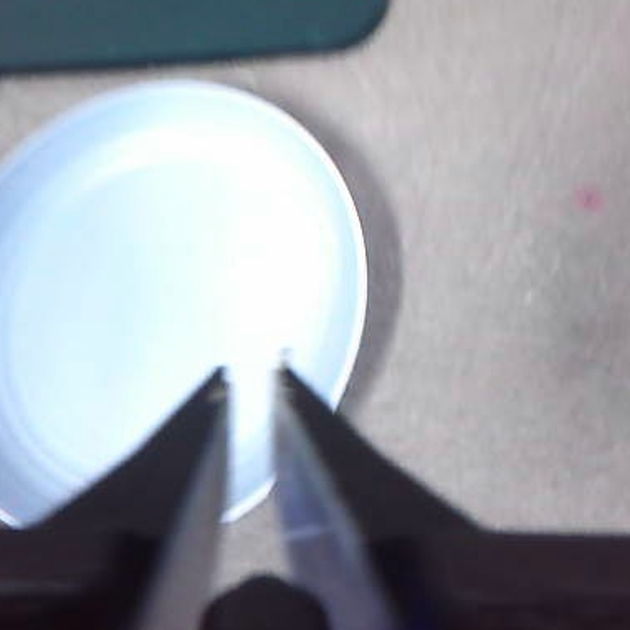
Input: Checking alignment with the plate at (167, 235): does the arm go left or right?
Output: Left, judging by the image.
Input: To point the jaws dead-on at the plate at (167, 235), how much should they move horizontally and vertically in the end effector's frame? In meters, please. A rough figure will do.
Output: Shift 0.04 meters left and 0.05 meters down.
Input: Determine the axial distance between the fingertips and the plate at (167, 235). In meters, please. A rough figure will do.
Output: About 0.22 meters, forward only.
